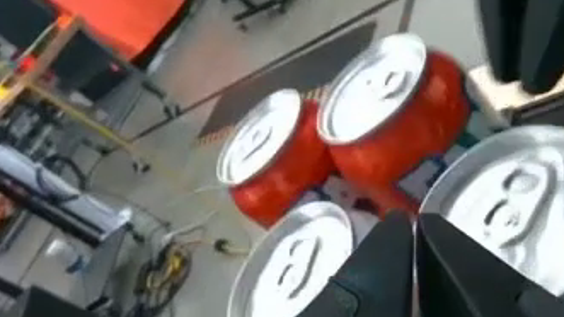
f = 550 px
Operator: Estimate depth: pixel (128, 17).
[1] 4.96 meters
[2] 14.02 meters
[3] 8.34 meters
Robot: [1] 4.96 meters
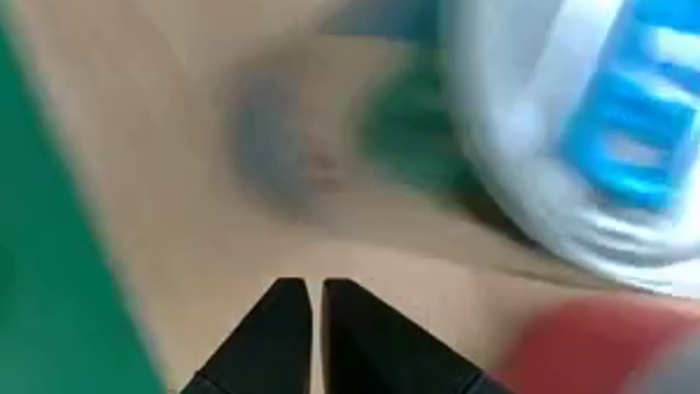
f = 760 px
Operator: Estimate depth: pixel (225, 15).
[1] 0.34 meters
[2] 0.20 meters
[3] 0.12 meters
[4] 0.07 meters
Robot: [2] 0.20 meters
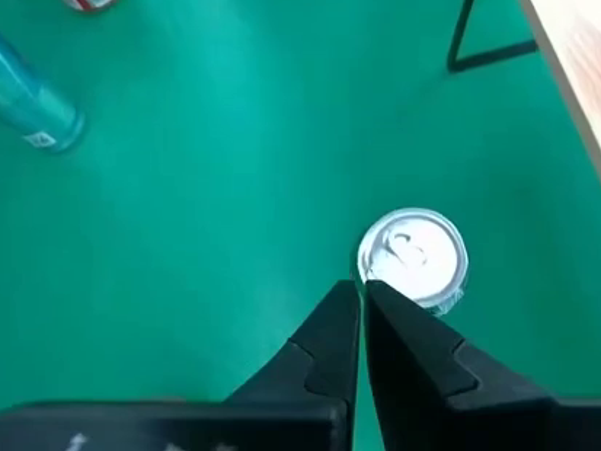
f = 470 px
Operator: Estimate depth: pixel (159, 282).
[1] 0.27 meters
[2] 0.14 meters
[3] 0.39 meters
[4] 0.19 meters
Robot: [3] 0.39 meters
